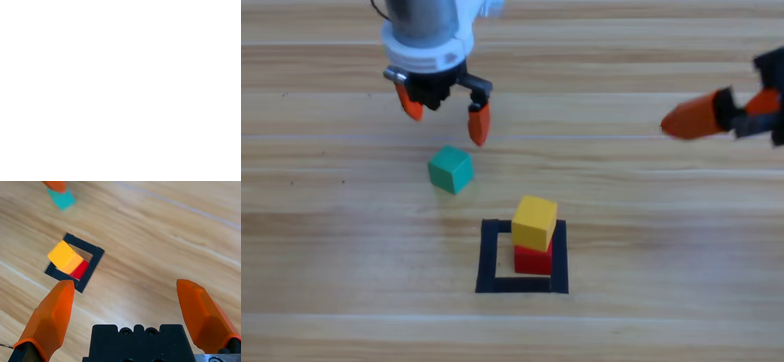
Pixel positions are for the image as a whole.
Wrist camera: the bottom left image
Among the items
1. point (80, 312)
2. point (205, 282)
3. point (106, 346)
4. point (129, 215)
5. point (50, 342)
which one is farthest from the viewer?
point (129, 215)

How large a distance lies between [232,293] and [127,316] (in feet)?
0.651

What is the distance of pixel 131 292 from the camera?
1.161ft

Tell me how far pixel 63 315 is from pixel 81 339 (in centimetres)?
26.0

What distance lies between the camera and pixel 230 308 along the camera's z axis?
12.69 inches

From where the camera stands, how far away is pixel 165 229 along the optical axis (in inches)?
14.55

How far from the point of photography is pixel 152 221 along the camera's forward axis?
1.236 ft

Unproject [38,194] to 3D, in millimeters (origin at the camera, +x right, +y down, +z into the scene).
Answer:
(-200, -187, 434)

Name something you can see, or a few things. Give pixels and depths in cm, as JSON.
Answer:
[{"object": "yellow cube", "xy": [64, 256], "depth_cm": 30.2}, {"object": "red cube", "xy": [81, 271], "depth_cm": 36.0}]

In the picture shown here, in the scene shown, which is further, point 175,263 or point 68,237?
point 68,237

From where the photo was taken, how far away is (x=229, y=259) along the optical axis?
1.113ft

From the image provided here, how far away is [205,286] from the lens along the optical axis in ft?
1.102

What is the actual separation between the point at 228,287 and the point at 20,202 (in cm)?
50.2

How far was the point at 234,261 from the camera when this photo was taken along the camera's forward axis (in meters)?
0.337

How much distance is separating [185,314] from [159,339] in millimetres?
63

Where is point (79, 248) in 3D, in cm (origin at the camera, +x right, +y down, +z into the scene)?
(-8.8, -5.0, 38.9)

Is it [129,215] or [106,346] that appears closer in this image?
[106,346]

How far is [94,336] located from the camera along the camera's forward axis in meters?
0.077
